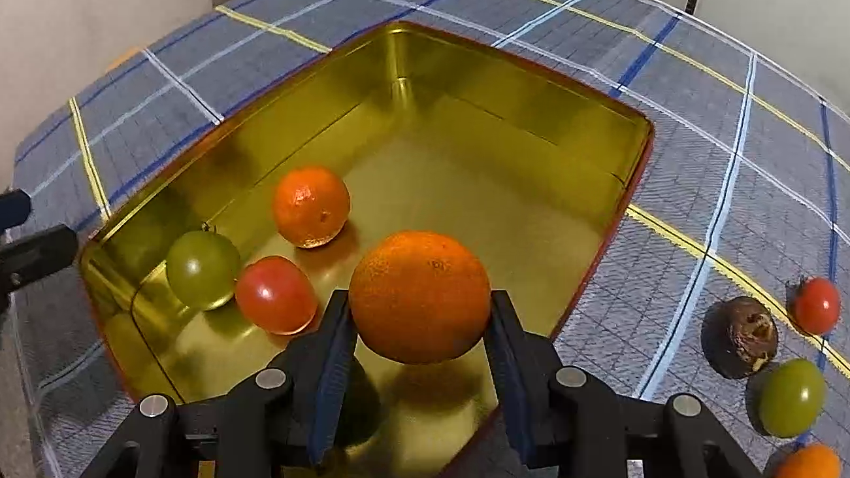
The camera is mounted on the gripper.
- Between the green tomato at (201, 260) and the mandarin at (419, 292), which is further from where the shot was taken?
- The green tomato.
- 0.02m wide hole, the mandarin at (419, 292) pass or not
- No.
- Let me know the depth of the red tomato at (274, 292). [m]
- Approximately 0.149m.
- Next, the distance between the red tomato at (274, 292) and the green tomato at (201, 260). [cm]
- Straight line: 3.8cm.
